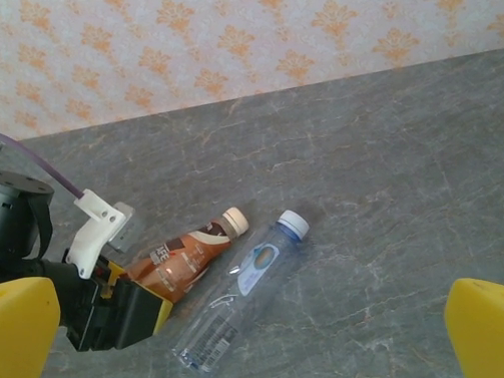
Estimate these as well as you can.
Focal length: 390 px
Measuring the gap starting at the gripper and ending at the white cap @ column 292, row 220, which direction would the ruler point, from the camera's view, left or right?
right
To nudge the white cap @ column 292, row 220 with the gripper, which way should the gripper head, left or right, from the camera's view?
right
